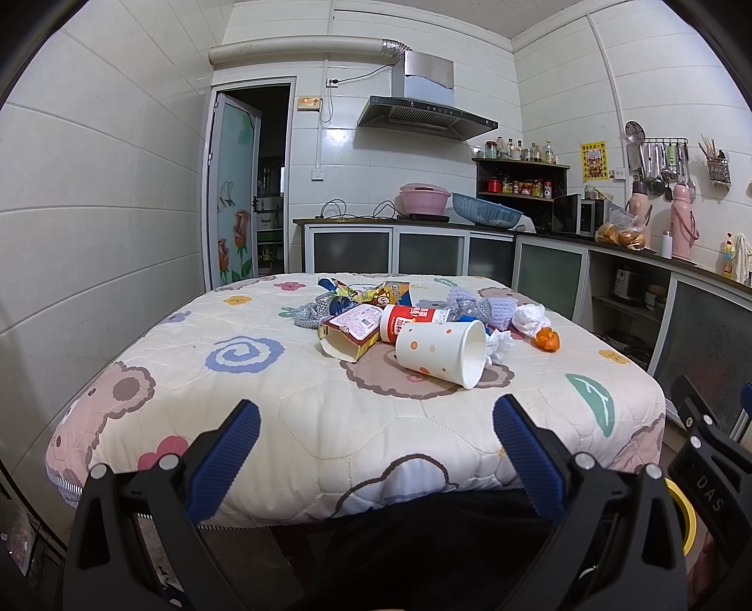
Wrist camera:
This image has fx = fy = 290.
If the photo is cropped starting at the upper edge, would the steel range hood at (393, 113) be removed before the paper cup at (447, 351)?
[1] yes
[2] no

[1]

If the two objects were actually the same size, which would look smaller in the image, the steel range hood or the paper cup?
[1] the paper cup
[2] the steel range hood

[2]

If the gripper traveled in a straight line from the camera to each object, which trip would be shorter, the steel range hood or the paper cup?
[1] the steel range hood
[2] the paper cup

[2]

